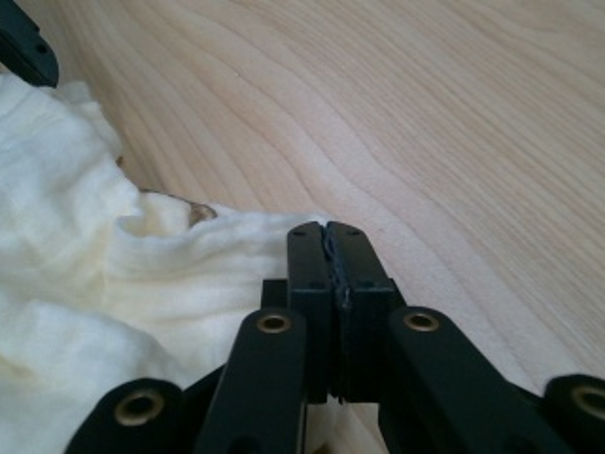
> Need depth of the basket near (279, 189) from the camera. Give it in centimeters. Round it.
This photo doesn't show any basket.
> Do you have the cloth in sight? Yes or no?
yes
